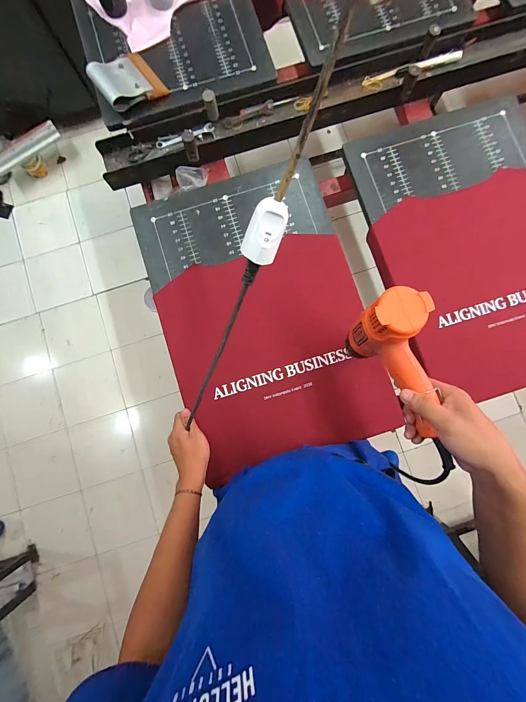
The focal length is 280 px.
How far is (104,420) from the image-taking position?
1.484 meters

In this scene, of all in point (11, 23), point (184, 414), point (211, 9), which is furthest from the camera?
point (11, 23)

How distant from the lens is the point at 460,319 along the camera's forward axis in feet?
1.877

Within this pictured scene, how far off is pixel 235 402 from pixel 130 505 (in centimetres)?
132.5

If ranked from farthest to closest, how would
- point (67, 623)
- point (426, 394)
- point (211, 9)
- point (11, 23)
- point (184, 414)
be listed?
point (67, 623), point (11, 23), point (211, 9), point (184, 414), point (426, 394)

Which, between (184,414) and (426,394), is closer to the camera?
(426,394)

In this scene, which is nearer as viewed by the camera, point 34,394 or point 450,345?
point 450,345

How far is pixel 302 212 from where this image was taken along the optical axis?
0.602m

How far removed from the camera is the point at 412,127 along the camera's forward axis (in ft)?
2.042

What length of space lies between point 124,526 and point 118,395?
2.241 ft

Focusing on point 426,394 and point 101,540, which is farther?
point 101,540

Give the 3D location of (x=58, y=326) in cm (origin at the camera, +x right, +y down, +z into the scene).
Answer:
(-111.7, -13.2, 154.9)

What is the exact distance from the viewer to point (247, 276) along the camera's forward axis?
0.355 meters

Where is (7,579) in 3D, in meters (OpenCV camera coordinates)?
(-1.249, 1.116, 1.382)

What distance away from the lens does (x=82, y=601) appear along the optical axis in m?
1.442

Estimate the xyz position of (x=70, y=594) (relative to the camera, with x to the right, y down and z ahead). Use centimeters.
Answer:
(-98.7, 124.6, 145.0)

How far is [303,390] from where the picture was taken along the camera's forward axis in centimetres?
56.2

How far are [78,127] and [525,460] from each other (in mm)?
2997

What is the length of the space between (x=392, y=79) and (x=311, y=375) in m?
0.693

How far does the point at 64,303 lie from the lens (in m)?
1.572

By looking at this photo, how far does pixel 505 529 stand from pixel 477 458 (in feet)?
0.286

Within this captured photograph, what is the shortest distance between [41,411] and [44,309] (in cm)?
54.8

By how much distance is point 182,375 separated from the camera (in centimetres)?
57.1
